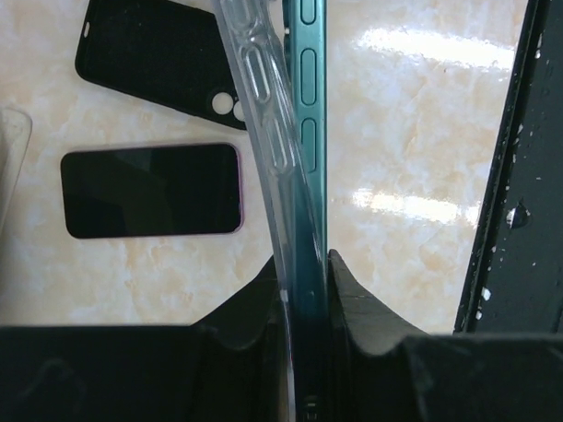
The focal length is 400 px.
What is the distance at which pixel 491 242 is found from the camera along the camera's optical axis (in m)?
0.30

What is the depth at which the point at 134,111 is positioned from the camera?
0.32 metres

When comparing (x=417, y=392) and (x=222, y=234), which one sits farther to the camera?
(x=222, y=234)

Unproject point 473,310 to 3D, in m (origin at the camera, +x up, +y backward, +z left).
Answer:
(-0.080, -0.307, -0.152)

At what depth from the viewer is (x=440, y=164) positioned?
29.9 cm

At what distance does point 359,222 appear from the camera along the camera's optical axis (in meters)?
0.31

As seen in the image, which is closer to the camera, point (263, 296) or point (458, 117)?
point (263, 296)

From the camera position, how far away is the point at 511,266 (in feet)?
0.97

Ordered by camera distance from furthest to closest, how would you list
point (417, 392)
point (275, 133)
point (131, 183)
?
point (131, 183), point (275, 133), point (417, 392)

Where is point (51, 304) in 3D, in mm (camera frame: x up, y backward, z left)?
(-80, -352, 197)

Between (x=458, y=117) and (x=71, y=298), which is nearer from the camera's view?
(x=458, y=117)

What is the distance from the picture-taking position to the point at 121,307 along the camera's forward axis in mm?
344

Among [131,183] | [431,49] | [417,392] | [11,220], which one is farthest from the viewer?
[11,220]

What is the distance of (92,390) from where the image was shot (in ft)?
0.10

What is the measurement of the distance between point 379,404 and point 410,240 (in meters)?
0.27

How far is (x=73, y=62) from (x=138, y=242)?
0.502 ft

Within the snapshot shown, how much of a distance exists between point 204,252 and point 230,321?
0.25 m

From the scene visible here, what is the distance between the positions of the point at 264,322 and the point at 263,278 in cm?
2.9

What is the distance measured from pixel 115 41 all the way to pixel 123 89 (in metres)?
0.04

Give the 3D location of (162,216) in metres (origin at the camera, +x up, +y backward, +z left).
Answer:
(-0.005, -0.322, 0.094)

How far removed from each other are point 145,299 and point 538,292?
12.46 inches

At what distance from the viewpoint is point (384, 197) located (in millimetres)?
307

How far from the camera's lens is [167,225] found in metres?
0.32
